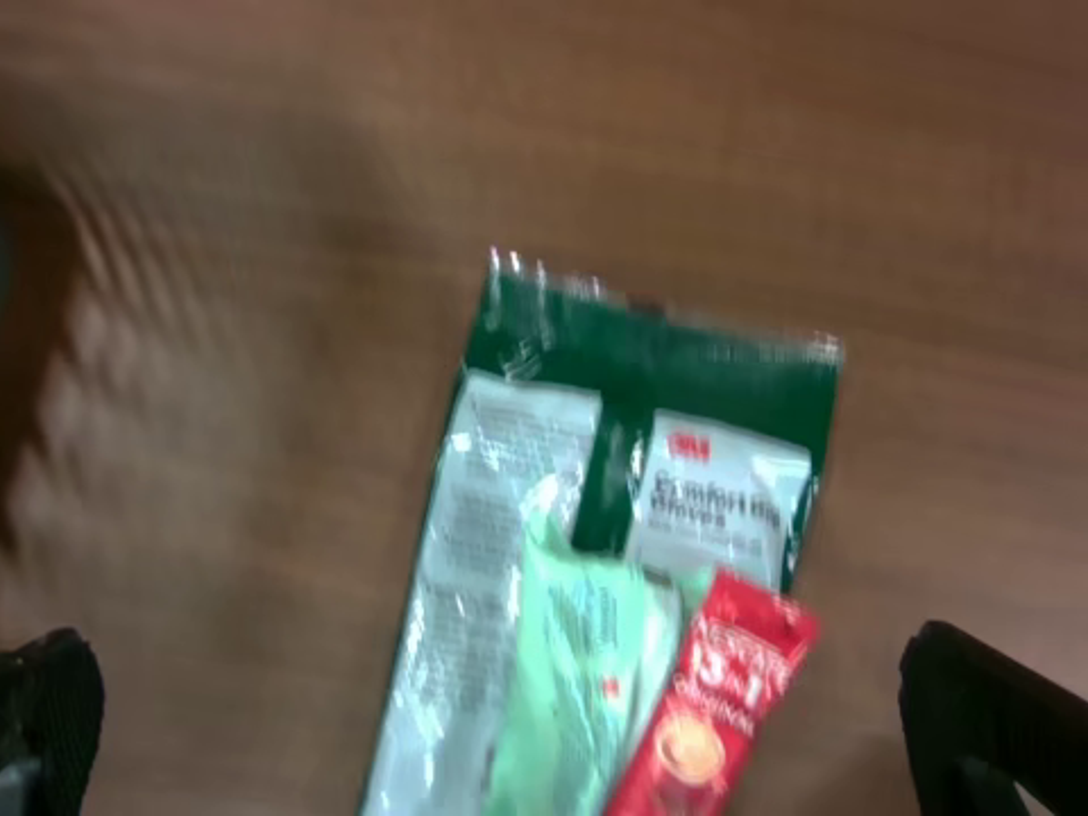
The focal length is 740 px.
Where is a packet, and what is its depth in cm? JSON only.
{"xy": [751, 633], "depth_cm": 21.7}
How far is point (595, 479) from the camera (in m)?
0.266
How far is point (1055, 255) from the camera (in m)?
0.309
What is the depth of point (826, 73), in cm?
32.4
